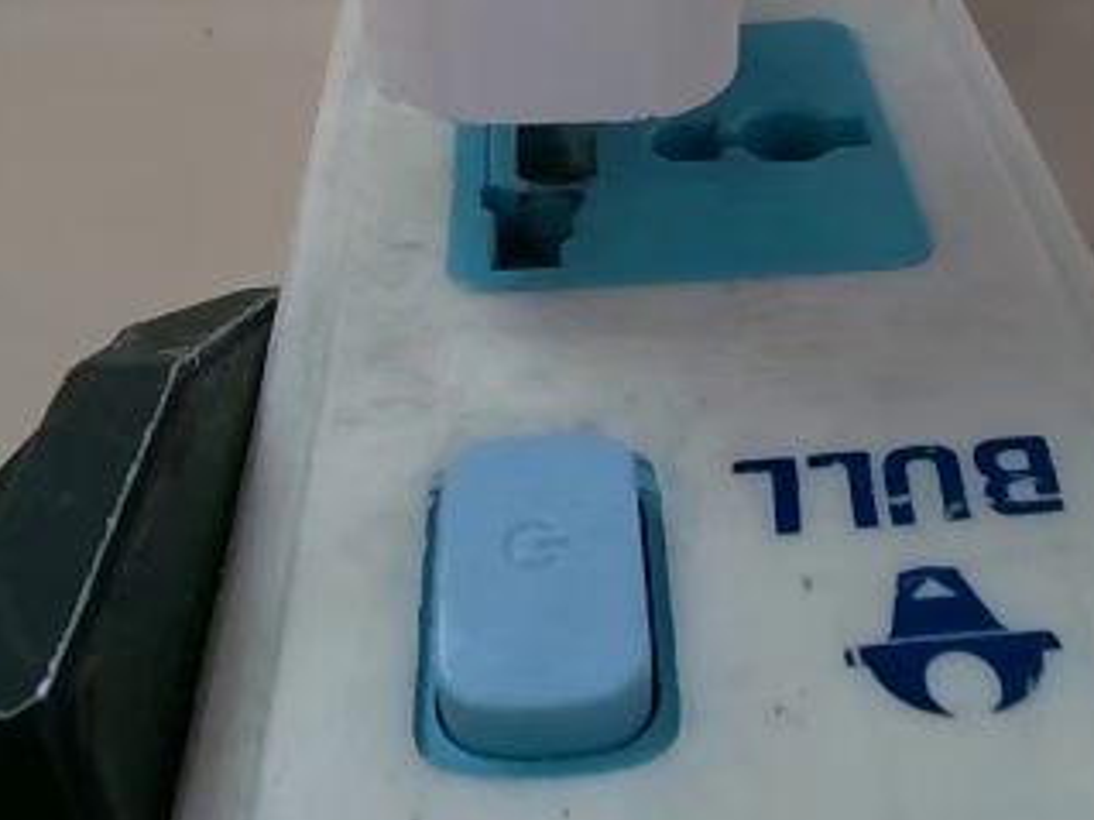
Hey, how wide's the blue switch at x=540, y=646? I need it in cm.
around 1.1 cm
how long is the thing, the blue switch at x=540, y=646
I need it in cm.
around 1.7 cm
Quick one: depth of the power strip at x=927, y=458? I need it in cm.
around 7.6 cm
